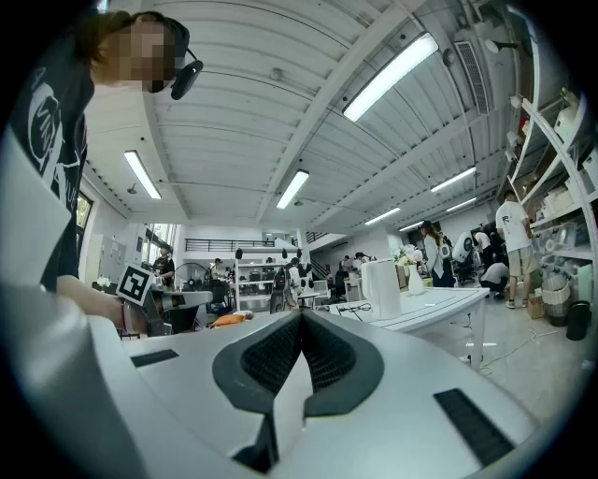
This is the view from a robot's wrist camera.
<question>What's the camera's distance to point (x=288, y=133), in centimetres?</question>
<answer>176.1</answer>
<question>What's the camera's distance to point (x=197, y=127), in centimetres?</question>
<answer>136.4</answer>
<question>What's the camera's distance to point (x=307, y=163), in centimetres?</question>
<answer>238.8</answer>
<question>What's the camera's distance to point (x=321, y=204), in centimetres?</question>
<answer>391.7</answer>
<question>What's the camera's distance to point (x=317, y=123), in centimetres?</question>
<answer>163.6</answer>
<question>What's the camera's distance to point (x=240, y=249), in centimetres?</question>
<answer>337.5</answer>
